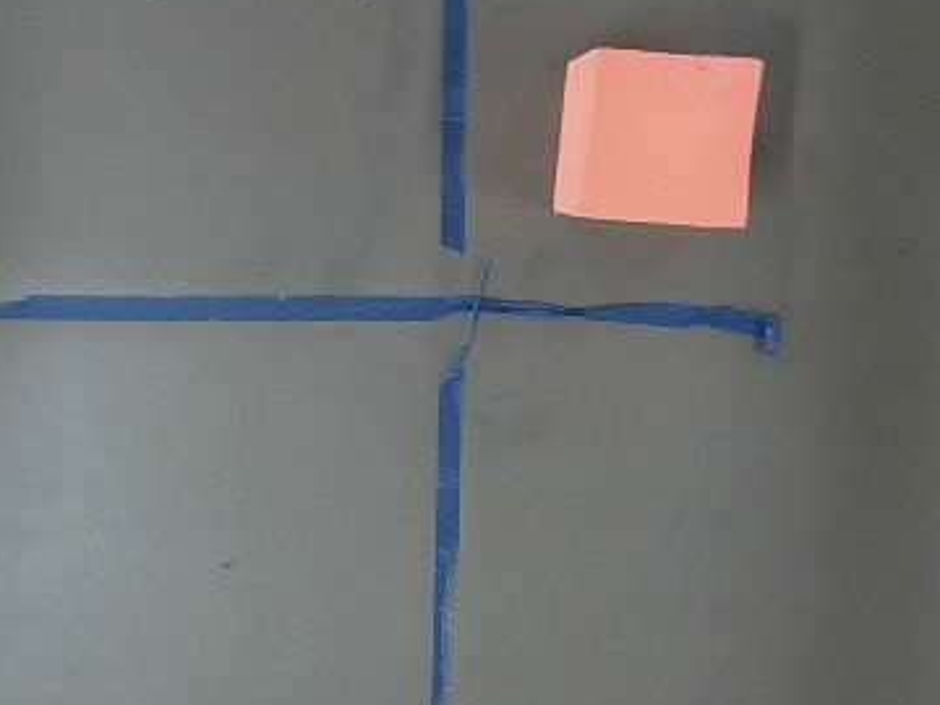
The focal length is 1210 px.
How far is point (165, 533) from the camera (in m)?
0.502
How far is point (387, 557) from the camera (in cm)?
50.4
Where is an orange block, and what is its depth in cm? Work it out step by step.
Location: (654, 131)
Opposite edges: (651, 220), (664, 53)
Apparent size = √((664 - 651)² + (220 - 53)²) = 168 px
True size ≈ 5.8 cm
Depth = focal length · true size / apparent size = 1210 · 5.8 / 168 = 41.8 cm
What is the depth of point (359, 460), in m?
0.499
